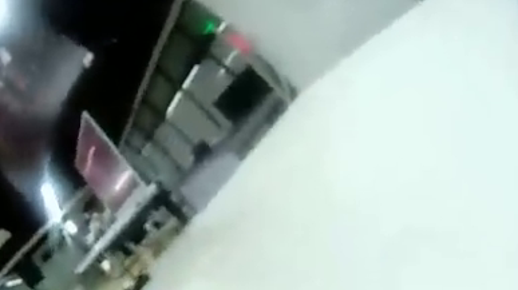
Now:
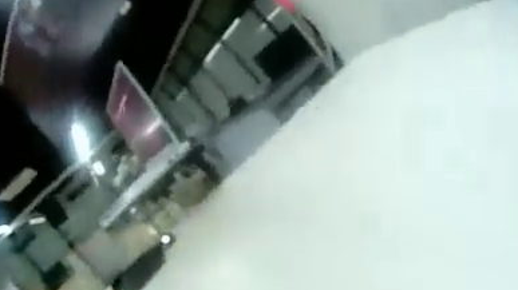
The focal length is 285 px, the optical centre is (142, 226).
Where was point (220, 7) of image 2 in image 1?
[179, 56]
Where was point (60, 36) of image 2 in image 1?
[30, 89]
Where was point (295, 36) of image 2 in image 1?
[251, 76]
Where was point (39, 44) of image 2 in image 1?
[10, 98]
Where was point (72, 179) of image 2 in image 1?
[46, 239]
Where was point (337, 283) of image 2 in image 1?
[305, 275]
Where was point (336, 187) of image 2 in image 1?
[295, 200]
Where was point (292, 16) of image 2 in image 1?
[248, 57]
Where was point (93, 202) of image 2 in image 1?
[67, 260]
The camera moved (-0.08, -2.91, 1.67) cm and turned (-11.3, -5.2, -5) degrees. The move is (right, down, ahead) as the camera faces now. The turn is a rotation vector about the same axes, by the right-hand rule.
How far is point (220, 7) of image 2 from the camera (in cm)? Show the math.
Same point in image 1: (179, 56)
Lens distortion: too large to triangulate
Estimated depth ≈ 285.9 cm
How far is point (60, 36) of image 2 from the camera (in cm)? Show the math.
Same point in image 1: (30, 89)
Lens distortion: too large to triangulate
Estimated depth ≈ 57.4 cm
